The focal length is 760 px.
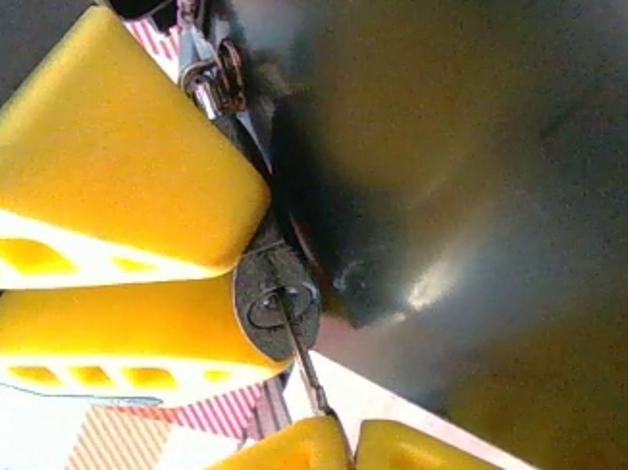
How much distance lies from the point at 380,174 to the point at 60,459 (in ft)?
2.560

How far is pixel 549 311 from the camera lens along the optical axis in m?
0.064

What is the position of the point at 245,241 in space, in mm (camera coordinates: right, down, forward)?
(-10, 1, 114)

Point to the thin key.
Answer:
[307,374]

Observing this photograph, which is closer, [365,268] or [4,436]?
[365,268]

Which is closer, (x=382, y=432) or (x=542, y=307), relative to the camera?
(x=542, y=307)

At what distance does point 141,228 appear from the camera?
0.105 metres

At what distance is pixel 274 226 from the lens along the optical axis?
0.116 metres

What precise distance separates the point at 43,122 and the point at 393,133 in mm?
52

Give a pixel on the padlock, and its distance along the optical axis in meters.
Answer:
(262, 291), 0.114 meters

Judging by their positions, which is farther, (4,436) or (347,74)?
(4,436)

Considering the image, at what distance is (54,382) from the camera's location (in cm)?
14.3

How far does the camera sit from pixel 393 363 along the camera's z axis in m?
0.109

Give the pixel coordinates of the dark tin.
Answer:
(600, 97)

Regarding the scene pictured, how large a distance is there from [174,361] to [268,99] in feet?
0.148

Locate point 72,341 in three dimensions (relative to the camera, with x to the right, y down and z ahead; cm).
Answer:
(-4.0, 1.8, 12.9)

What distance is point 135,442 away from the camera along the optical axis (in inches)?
31.31

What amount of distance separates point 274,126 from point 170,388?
5.3 cm

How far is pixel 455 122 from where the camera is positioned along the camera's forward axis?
65 millimetres

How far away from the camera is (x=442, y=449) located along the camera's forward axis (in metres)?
0.081
